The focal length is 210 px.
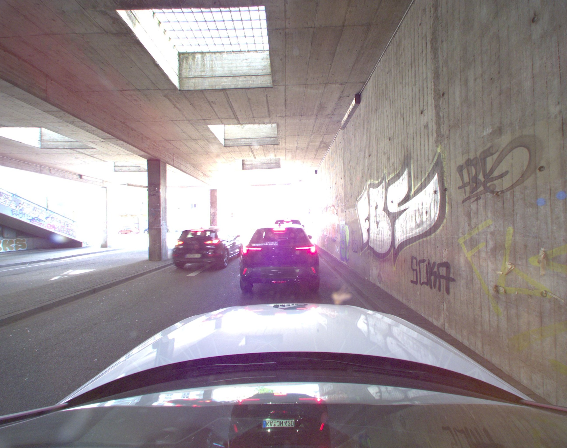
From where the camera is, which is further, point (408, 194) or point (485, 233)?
point (408, 194)

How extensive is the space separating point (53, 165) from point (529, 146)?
17676 mm

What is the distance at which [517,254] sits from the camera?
6.20 ft

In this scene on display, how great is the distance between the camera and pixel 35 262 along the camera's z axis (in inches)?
405

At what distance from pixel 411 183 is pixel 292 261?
2.57 metres

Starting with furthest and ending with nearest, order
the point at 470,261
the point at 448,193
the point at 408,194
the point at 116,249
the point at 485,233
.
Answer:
1. the point at 116,249
2. the point at 408,194
3. the point at 448,193
4. the point at 470,261
5. the point at 485,233

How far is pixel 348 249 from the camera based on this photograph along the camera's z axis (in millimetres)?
7045

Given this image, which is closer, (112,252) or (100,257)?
(100,257)

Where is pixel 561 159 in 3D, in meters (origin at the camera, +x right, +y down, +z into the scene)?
(2.05, -0.47, 1.59)

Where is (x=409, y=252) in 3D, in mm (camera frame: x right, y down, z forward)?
(2046, 502, 3559)

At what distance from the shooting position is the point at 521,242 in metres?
1.86

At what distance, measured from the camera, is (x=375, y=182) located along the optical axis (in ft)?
15.7

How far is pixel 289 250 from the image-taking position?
14.4ft

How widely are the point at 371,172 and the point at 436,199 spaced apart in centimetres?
232

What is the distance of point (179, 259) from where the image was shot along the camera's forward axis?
6.63m

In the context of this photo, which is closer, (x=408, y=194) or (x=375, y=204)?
(x=408, y=194)

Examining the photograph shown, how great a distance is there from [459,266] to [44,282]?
31.2 feet

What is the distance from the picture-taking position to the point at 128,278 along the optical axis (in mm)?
5922

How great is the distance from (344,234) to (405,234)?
3.80 meters

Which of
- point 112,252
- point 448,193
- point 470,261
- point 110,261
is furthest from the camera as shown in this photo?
point 112,252

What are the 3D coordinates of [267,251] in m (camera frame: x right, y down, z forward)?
(-0.43, 0.60, 4.52)

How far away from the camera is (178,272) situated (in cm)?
685

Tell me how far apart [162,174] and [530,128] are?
10033 millimetres
